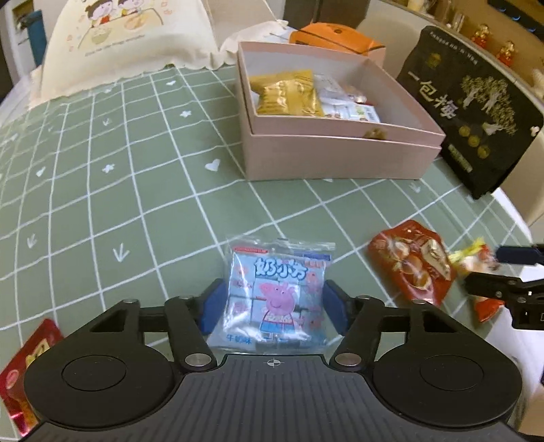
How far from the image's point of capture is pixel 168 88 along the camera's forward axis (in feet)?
0.99

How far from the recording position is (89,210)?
18.4 centimetres

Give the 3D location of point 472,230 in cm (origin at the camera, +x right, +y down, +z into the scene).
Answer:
(23.0, 0.7, 22.8)

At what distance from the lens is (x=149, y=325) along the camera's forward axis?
3.10 inches

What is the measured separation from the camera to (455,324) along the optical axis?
0.217 feet

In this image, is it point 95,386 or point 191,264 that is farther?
point 191,264

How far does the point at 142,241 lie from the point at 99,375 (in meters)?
0.14

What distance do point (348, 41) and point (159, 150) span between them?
0.34 meters

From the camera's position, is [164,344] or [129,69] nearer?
[164,344]

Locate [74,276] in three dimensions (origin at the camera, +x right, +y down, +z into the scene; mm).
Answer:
(-155, 42, 151)

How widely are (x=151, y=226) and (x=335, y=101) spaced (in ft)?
0.74

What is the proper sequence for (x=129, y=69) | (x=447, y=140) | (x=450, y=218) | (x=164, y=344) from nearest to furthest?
(x=164, y=344) → (x=450, y=218) → (x=447, y=140) → (x=129, y=69)

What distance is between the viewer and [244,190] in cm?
21.5

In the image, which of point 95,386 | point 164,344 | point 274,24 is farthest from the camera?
point 274,24

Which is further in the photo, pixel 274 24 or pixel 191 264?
pixel 274 24

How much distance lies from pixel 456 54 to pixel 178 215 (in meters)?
0.40

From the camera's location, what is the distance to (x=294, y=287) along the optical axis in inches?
5.24

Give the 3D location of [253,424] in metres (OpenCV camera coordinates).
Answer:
(-0.004, 0.040, 0.039)

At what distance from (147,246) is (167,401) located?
0.15 metres

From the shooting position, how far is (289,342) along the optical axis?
0.13m

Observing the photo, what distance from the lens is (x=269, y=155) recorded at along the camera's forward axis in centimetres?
19.9

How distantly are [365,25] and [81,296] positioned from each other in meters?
1.41

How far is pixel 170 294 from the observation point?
0.16 metres
